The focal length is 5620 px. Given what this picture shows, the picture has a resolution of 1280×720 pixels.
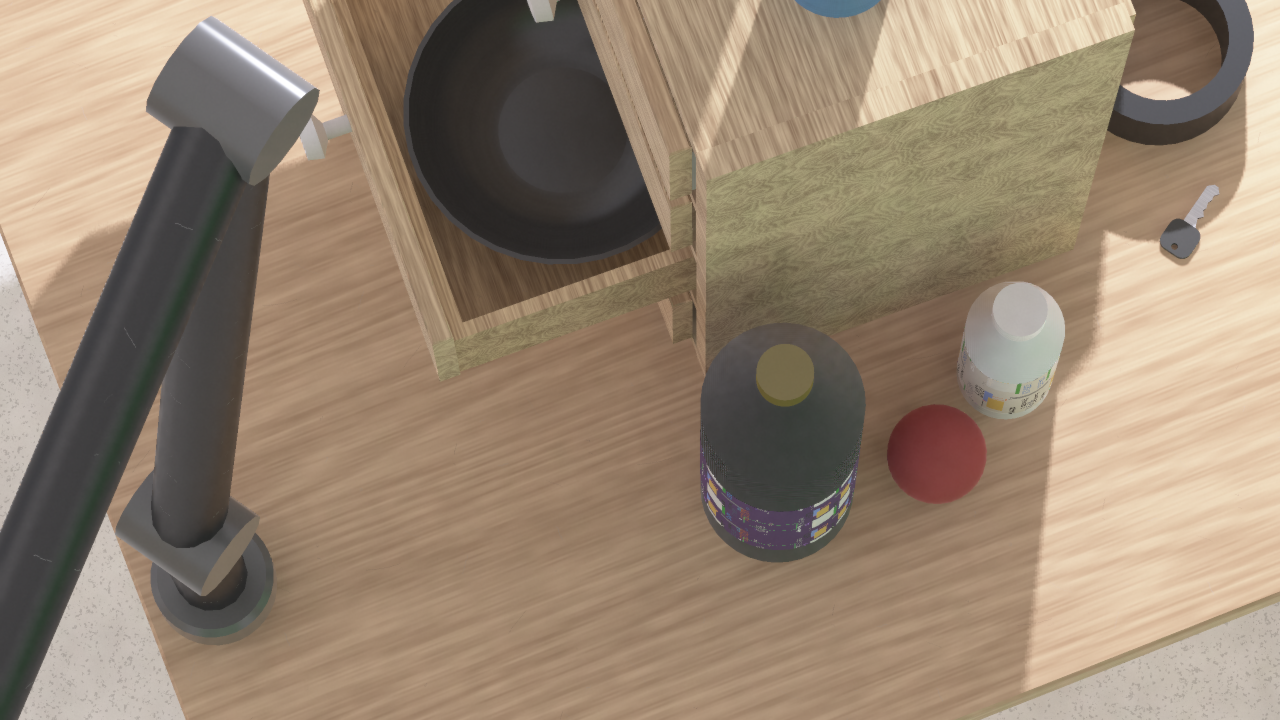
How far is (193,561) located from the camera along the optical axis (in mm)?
2996

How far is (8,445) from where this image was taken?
12.843ft

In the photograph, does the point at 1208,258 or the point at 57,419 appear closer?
the point at 57,419

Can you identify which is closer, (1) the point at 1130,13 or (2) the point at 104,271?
(1) the point at 1130,13

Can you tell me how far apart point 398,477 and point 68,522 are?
0.72 meters

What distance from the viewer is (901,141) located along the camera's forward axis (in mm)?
2836

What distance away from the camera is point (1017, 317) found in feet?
10.06

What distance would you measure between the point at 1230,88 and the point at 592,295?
422 millimetres

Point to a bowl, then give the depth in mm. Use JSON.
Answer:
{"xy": [524, 135], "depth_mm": 3119}

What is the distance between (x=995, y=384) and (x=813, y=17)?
409 millimetres

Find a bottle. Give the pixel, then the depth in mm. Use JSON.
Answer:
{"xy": [1010, 349], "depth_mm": 3090}

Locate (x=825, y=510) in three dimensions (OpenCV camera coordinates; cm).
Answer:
(10.2, 8.3, 309.0)

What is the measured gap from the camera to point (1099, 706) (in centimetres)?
386.7

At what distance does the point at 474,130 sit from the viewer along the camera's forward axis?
311.8 cm

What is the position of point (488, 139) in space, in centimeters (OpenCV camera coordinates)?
(-8.4, -12.2, 311.9)

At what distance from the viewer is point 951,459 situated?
3160 mm

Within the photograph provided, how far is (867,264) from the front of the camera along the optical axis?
308.5cm

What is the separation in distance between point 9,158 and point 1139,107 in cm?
65.4

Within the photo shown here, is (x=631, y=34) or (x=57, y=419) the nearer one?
(x=57, y=419)
